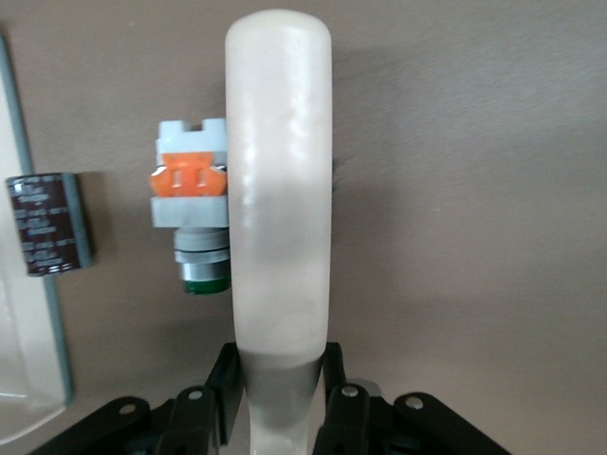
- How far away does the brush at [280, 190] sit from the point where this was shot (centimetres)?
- Approximately 12.7 centimetres.
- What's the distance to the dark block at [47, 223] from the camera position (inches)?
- 7.4 inches from the camera.
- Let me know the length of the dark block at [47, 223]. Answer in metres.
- Around 0.052 metres, longest side.
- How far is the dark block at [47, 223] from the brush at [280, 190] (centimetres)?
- The distance is about 13.8 centimetres.
